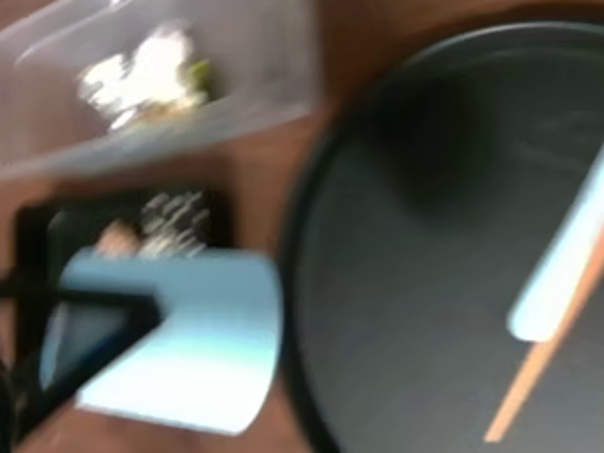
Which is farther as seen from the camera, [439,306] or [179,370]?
[439,306]

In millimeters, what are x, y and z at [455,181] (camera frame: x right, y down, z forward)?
(103, -30, 417)

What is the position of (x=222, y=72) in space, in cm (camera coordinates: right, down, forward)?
(-6.8, -13.3, 54.0)

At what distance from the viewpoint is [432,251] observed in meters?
0.427

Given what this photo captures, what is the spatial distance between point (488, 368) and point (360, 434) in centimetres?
11.2

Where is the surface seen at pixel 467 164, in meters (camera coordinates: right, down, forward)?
(0.110, -0.041, 0.412)

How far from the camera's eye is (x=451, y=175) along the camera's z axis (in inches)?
16.49

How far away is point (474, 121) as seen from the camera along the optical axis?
40.8 centimetres

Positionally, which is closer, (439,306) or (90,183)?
(439,306)

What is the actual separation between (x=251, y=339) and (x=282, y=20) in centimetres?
27.7

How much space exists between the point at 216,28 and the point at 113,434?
39.3 cm

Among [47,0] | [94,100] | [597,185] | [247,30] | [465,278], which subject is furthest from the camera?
[47,0]

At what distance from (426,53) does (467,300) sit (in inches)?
6.56

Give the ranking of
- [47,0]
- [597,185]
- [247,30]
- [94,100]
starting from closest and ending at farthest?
1. [597,185]
2. [247,30]
3. [94,100]
4. [47,0]

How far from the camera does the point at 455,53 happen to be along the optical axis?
407 mm

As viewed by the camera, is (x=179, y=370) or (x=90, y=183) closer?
(x=179, y=370)

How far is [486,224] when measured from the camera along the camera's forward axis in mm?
405

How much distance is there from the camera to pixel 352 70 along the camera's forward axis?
0.466 meters

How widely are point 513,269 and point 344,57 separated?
20.1 centimetres

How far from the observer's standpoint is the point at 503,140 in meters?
0.397

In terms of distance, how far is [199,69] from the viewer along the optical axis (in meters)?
0.537

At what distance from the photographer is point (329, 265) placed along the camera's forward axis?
0.477 metres

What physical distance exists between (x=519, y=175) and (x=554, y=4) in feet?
0.361
